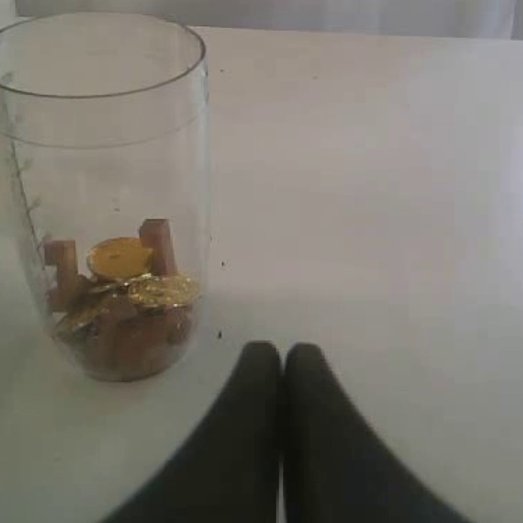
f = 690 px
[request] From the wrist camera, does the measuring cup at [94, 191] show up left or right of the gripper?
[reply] Left
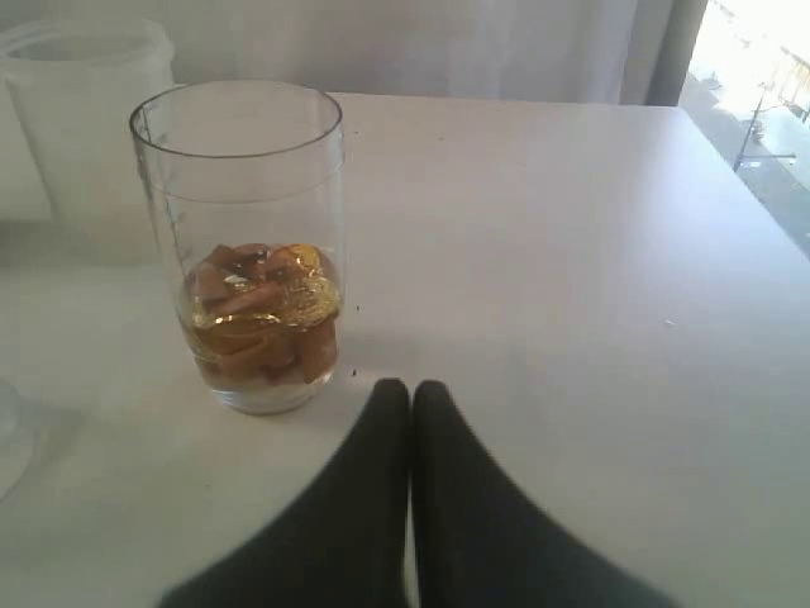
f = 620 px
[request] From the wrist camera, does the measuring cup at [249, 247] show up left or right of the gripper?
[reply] Left
